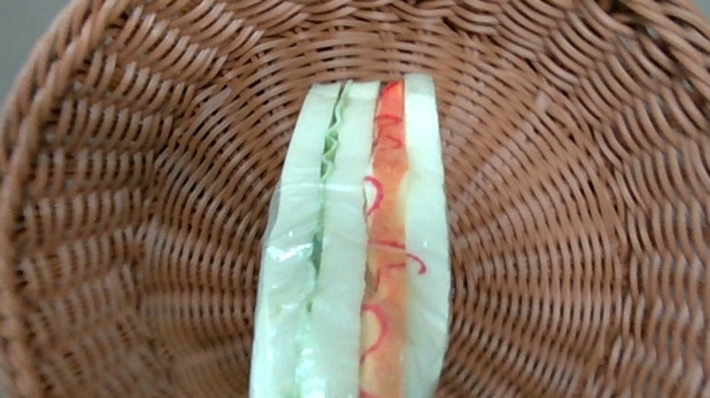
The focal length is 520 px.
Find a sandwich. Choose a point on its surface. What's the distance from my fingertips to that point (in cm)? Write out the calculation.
Where the fingertips would meet: pixel (348, 391), depth ≈ 16.3 cm
Sandwich: pixel (357, 299), depth ≈ 12.5 cm
Forward = object depth − fingertip depth = 12.5 − 16.3 = -3.8 cm
Right of the fingertips ≈ 0.5 cm
Down from the fingertips ≈ -3.5 cm
Straight-line distance = √(forward² + right² + down²) = √((-3.8)² + 0.5² + (-3.5)²) = 5.2 cm
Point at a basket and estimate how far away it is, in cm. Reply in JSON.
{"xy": [600, 166], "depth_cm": 21.9}
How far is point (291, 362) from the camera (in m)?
0.12
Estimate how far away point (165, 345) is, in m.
0.24
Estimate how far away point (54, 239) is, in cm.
20.0
